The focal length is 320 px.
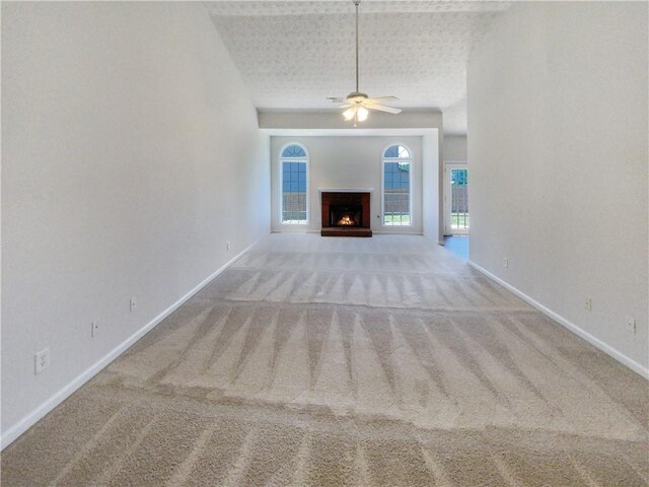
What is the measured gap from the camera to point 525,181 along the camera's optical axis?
3268 millimetres

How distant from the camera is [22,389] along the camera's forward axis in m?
1.48

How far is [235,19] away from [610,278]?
4.63 metres

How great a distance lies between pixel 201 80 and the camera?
376 cm

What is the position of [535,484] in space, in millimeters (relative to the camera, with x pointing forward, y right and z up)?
(1216, 801, -912)

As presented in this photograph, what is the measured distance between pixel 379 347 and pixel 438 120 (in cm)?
676

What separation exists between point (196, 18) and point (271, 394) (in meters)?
3.94

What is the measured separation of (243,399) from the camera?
5.71 ft

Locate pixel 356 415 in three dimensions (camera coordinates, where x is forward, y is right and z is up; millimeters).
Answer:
(1613, 161, -864)

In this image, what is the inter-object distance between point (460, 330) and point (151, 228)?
2.68 meters

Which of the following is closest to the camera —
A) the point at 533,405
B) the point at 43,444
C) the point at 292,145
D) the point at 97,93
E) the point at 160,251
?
the point at 43,444

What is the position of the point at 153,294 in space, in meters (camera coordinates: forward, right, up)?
(2.71, -1.44, -0.43)

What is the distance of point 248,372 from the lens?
2006 millimetres

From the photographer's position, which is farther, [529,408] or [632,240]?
[632,240]

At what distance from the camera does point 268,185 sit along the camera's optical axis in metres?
8.84

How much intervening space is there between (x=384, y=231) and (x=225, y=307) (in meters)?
6.79

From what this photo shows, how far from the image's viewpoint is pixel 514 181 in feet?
11.5

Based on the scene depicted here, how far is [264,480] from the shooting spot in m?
1.24

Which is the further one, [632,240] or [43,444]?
[632,240]

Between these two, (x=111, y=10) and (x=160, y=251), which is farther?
(x=160, y=251)

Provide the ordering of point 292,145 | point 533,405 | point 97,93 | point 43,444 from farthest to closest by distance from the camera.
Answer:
point 292,145
point 97,93
point 533,405
point 43,444

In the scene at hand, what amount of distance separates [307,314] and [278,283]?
3.60 ft

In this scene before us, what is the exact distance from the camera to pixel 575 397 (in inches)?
68.5
